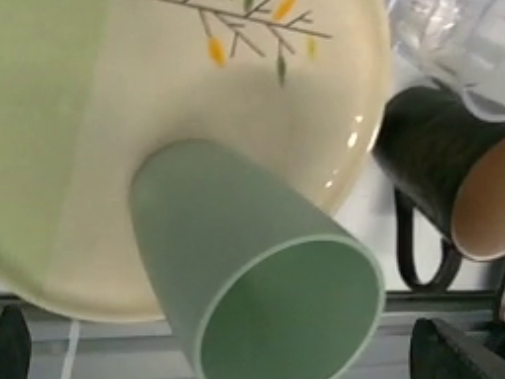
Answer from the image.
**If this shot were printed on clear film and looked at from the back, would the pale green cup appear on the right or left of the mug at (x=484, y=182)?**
right

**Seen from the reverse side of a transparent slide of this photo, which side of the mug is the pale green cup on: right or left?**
right

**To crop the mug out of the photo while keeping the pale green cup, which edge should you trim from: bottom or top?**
top

